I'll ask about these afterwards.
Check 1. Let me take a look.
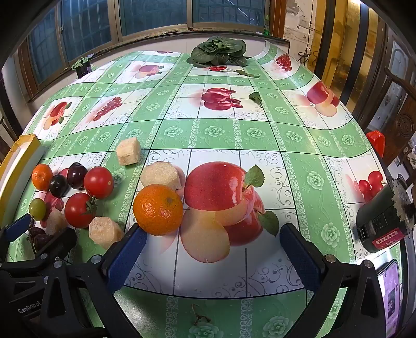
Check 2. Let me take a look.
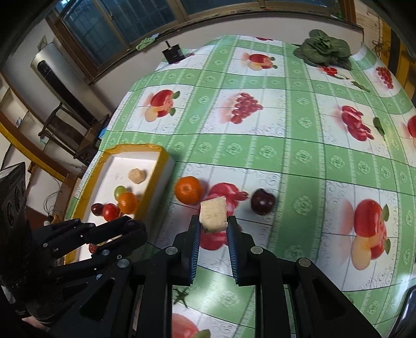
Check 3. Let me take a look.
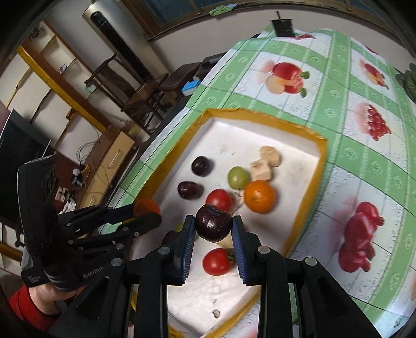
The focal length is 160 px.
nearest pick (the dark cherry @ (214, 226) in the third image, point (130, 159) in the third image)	the dark cherry @ (214, 226) in the third image
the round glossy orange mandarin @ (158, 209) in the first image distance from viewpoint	9.2cm
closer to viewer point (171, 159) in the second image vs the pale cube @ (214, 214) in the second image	the pale cube @ (214, 214) in the second image
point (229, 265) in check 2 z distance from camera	16.2cm
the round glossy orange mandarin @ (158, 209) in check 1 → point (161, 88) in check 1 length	27.7cm
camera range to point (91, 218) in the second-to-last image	26.1cm
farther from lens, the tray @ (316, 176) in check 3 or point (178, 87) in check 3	point (178, 87) in check 3
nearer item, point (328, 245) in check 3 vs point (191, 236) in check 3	point (191, 236) in check 3
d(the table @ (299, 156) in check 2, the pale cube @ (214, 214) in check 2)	15.3cm
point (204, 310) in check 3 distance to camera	14.8cm
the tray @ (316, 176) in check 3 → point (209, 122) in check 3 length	18.6cm
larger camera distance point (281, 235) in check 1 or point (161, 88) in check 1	point (161, 88) in check 1
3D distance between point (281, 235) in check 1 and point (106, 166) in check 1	18.7cm
